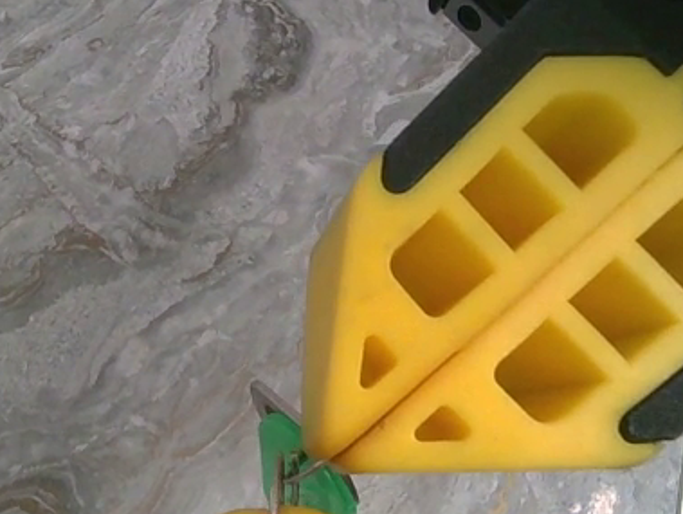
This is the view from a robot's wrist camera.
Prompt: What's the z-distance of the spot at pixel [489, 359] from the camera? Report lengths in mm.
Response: 91 millimeters

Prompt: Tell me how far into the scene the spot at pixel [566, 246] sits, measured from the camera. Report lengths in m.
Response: 0.091 meters

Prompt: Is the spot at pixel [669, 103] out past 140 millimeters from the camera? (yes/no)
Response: no

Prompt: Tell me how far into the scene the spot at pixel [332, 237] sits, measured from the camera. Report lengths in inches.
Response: 3.8 inches

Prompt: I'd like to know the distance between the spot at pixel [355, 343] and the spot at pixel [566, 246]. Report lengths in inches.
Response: 1.1 inches

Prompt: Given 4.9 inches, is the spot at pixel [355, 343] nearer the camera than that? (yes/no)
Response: yes

